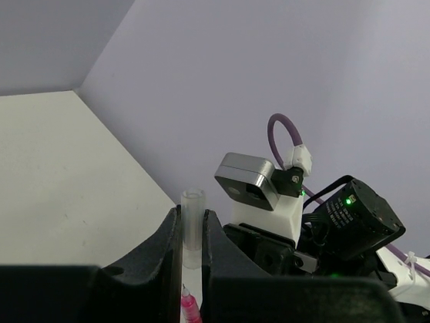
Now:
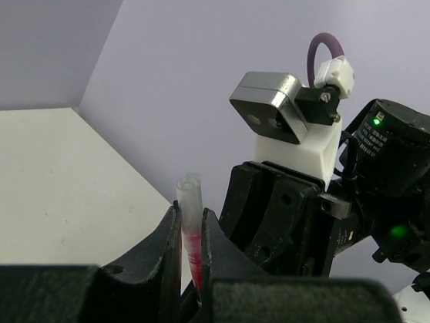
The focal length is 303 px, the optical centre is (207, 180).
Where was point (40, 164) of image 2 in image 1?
[52, 160]
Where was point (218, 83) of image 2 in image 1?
[229, 93]
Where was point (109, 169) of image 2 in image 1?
[114, 162]
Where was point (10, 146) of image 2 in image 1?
[21, 139]
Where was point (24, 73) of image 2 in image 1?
[33, 59]
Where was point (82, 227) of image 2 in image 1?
[98, 227]
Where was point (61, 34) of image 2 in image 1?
[75, 21]
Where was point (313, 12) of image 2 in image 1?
[330, 47]
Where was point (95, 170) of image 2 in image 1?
[101, 164]
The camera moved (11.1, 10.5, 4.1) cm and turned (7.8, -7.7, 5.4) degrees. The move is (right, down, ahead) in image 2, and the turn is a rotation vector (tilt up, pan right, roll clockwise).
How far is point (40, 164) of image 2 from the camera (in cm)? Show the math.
In image 1: (52, 160)
Lens distortion: small
Corrected for the turn = (52, 160) rotated by (-7.8, 7.7, -5.4) degrees = (101, 213)
Disparity in x = 101 - 40 = 61 px
Pixels from centre = 101 - 207 = -106 px
Depth = (focal length · move right - pixels from centre · move ahead) / disparity = (303 · 11.1 - (-106) · 4.1) / 61 = (3363.3 - (-434.6)) / 61 = 3797.9 / 61 = 62.3 cm
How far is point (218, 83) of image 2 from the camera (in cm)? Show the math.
In image 1: (229, 93)
Lens distortion: small
Corrected for the turn = (229, 93) rotated by (-7.8, 7.7, -5.4) degrees = (263, 132)
Disparity in y = 132 - 83 = 49 px
Pixels from centre = 132 - 180 = -48 px
Depth = (focal length · move down - pixels from centre · move ahead) / disparity = (303 · 10.5 - (-48) · 4.1) / 49 = (3181.5 - (-196.8)) / 49 = 3378.3 / 49 = 68.9 cm
